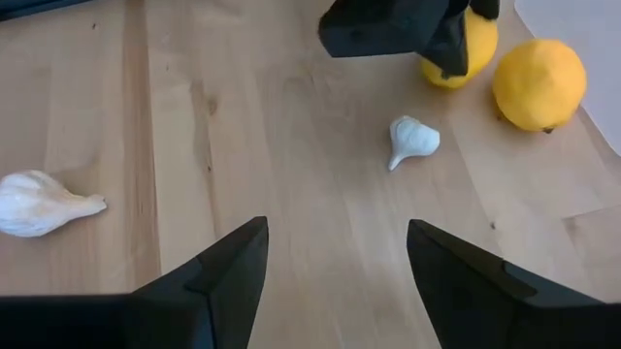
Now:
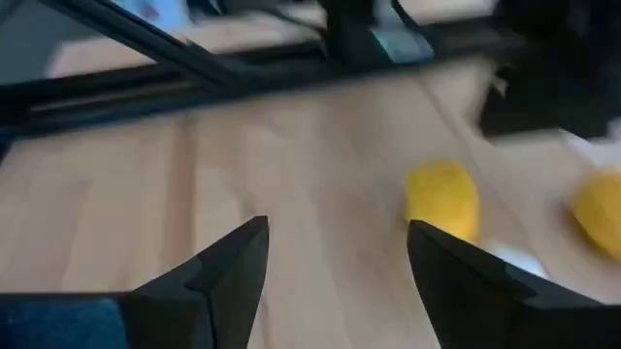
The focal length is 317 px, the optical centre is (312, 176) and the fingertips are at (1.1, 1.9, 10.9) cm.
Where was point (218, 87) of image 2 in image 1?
out of view
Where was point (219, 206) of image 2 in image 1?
[172, 88]
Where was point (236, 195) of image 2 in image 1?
[188, 78]
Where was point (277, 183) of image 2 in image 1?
[226, 66]
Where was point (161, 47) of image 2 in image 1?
out of view
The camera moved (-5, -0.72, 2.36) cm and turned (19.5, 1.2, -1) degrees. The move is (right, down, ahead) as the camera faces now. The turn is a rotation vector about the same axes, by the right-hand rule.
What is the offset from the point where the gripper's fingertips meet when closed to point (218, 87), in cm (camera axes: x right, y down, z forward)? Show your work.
In image 1: out of view, so can't triangulate
Estimated depth ≈ 31.7 cm
Right of the camera = (x − centre x) × depth / focal length = (218 − 312) × 31.7 / 317 = -9.4 cm
Down from the camera = (y − centre y) × depth / focal length = (87 − 176) × 31.7 / 317 = -8.9 cm
Offset = (right, down, depth) − fingertips = (-9.4, -8.9, 31.7) − (1.1, 1.9, 10.9) = (-10.5, -10.8, 20.8) cm
Between the fingers? no
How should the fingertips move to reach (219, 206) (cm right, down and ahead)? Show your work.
In image 1: (172, 88)
Lens distortion: small
With the camera's turn undone = (172, 88) rotated by (-19.5, -1.2, 1) degrees = (170, 195)
Parallax in x = 170 − 219 = -49 px
Pixels from centre = 170 − 312 = -142 px
Depth = (focal length × move right − pixels from centre × move ahead) / parallax = (317 × (-5) − (-142) × 2.36) / (-49) = (-1585 − (-335.12)) / (-49) = -1249.88 / (-49) = 25.5 cm
Right of the camera = (x − centre x) × depth / focal length = (219 − 312) × 25.5 / 317 = -7.5 cm
Down from the camera = (y − centre y) × depth / focal length = (206 − 176) × 25.5 / 317 = 2.4 cm
Offset = (right, down, depth) − fingertips = (-7.5, 2.4, 25.5) − (1.1, 1.9, 10.9) = (-8.6, 0.5, 14.6) cm
Between the fingers? no
